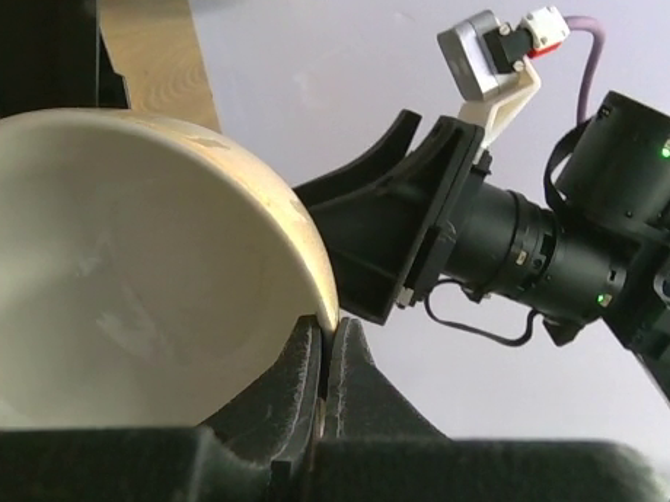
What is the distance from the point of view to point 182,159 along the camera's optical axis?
0.127 metres

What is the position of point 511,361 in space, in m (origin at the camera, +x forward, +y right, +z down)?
(0.735, 0.232, 0.145)

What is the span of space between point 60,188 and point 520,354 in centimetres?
67.3

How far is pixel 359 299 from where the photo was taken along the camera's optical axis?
273 millimetres

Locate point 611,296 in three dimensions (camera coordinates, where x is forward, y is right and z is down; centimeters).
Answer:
(30.8, 15.2, 2.5)

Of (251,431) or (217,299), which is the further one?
(217,299)

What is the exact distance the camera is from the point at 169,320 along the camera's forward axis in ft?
0.610

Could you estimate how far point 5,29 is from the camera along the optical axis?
0.179m

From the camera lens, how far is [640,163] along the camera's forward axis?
282 millimetres

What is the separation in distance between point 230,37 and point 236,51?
15mm

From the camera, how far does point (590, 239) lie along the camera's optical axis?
303 mm

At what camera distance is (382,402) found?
89mm

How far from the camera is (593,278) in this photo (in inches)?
11.93

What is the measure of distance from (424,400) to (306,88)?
439 millimetres

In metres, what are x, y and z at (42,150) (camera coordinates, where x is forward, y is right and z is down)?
(0.137, -0.069, -0.024)

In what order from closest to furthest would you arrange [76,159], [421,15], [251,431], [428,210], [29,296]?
[251,431], [76,159], [29,296], [428,210], [421,15]

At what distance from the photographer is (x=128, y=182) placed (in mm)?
158

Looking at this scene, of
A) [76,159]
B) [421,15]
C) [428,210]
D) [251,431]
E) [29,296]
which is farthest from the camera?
[421,15]

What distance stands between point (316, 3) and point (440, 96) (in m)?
0.156

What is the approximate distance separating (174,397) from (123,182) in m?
0.070

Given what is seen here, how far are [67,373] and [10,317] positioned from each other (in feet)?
0.077

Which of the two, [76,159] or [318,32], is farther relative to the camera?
[318,32]

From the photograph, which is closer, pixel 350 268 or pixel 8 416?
pixel 8 416
